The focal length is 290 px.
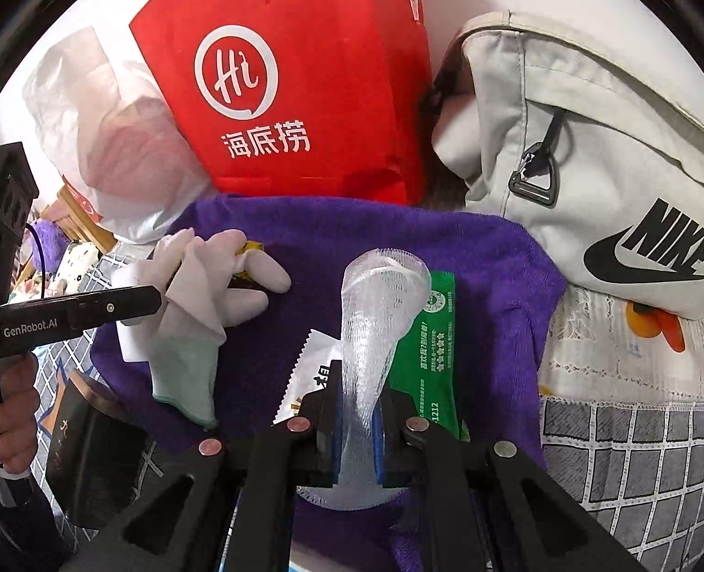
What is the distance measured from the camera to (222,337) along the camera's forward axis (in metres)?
0.166

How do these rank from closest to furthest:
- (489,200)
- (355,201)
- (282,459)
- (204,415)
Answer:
(282,459)
(204,415)
(489,200)
(355,201)

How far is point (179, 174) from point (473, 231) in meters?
0.315

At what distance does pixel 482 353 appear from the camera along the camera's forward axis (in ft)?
0.460

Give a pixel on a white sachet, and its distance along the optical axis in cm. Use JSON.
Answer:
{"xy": [305, 365], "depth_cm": 14.2}

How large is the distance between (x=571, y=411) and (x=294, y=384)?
0.536ft

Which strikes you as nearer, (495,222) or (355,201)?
(495,222)

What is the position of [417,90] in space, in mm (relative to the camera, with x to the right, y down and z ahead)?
(48, -147, 172)

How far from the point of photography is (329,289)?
0.681 ft

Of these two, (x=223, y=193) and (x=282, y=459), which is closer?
(x=282, y=459)

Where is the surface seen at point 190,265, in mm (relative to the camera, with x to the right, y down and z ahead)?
(-97, -13, 150)

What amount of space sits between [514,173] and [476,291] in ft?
0.266

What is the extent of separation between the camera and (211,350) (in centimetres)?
16.4

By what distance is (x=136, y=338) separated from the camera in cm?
17.0

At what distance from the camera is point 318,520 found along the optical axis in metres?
0.112

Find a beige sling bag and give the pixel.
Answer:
[582,143]

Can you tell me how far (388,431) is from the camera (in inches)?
2.96

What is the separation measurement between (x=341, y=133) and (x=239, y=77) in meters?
0.091

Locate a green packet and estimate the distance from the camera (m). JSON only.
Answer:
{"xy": [433, 351], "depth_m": 0.138}

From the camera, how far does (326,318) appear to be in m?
0.194

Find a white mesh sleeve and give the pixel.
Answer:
[379,306]

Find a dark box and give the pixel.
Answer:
[88,449]
